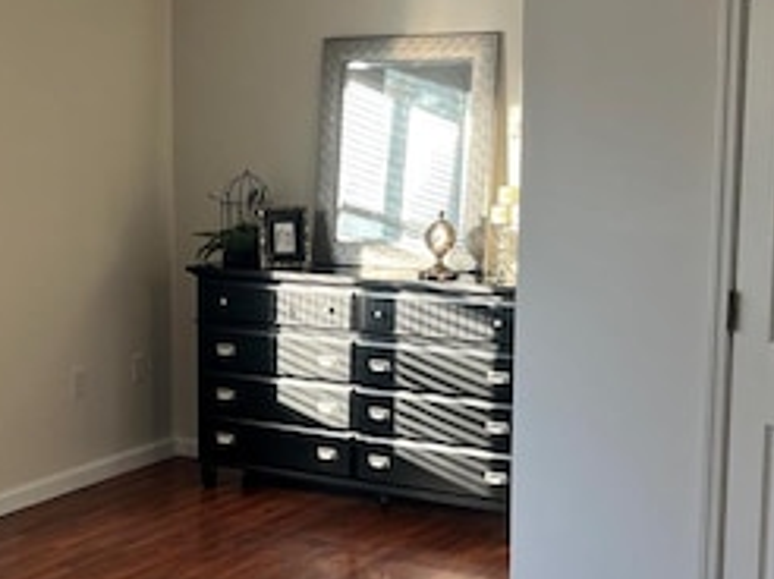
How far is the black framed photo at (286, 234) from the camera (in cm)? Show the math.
Edges: (286, 206), (286, 269)
Physical size ≈ 25.3 cm
Apparent size = 269 − 206 = 63 px
Focal length ≈ 1420 px
Depth = focal length × physical size / apparent size = 1420 × 25.3 / 63 = 570.3 cm
